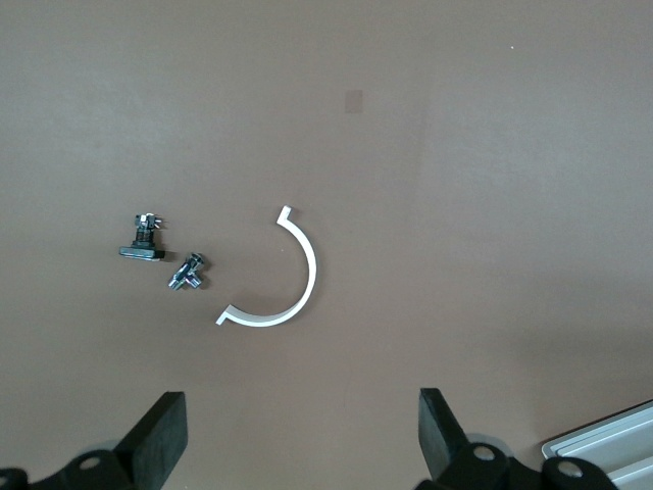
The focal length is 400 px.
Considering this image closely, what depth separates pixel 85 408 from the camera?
614 mm

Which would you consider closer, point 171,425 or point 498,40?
point 171,425

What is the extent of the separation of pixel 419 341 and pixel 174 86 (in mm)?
496

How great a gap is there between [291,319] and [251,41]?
386 mm

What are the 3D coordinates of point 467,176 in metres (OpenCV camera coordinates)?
(0.188, -0.100, 0.537)

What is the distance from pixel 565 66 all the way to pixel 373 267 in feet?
1.195

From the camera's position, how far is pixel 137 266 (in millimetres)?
578

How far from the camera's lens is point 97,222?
57.1cm

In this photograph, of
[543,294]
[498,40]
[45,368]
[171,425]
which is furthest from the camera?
[45,368]

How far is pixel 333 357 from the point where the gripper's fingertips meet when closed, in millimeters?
430

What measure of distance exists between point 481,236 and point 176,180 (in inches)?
17.12

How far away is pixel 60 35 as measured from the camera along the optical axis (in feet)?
1.764

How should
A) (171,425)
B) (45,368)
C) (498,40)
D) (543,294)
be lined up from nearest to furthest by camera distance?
(171,425), (498,40), (543,294), (45,368)

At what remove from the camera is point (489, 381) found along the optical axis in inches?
22.65

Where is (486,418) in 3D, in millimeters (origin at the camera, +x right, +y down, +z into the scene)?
(232, 250, 583)

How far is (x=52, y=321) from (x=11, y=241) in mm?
132

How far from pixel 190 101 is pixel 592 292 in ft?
2.032

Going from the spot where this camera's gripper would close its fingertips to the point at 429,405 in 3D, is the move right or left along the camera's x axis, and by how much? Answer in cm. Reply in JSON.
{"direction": "right", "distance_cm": 4.4}

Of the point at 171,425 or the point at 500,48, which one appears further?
the point at 500,48

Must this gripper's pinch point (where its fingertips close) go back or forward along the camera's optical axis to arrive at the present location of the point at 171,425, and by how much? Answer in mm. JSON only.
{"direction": "back", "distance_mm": 27}

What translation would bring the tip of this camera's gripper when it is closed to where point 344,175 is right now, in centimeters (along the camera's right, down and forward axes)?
(3.1, -16.4, 38.1)

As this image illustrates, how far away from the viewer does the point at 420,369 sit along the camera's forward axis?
0.578m

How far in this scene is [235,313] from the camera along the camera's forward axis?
1.866 feet

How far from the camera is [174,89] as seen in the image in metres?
0.540

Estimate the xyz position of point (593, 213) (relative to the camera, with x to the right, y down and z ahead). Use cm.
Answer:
(36.0, -4.9, 53.5)

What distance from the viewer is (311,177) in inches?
21.56
